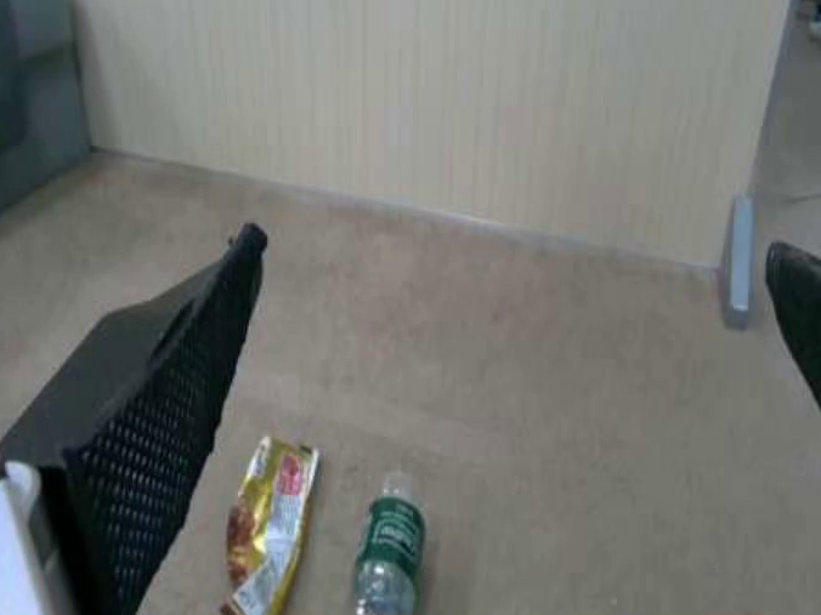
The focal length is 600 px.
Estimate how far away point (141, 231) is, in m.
1.007
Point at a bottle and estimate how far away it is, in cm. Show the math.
Position in the image: (388, 561)
Edges: (357, 557), (419, 565)
Span in the image = sqrt((419 - 357)^2 + (565 - 557)^2) = 63 px
True span ≈ 5.5 cm
Depth = focal length * true span / span in the image = 600 * 5.5 / 63 = 52.4 cm
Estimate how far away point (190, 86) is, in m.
1.121
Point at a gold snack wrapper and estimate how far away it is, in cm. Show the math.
Position in the image: (271, 512)
Edges: (227, 538), (299, 556)
Span in the image = sqrt((299 - 227)^2 + (556 - 538)^2) = 74 px
True span ≈ 7.1 cm
Depth = focal length * true span / span in the image = 600 * 7.1 / 74 = 57.6 cm
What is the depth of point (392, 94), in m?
1.059
